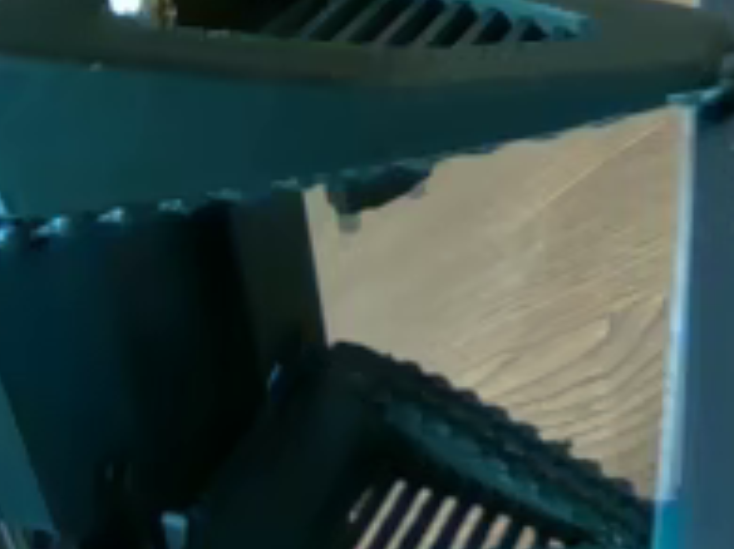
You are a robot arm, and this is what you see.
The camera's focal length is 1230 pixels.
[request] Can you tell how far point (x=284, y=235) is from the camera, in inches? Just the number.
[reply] 8.2
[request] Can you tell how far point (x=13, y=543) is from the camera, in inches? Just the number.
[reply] 7.0
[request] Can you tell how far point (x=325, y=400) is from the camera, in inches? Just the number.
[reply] 8.3
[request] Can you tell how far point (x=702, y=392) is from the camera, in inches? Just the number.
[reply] 3.6
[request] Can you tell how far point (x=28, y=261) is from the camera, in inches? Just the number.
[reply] 6.0
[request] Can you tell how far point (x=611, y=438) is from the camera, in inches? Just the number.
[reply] 16.9
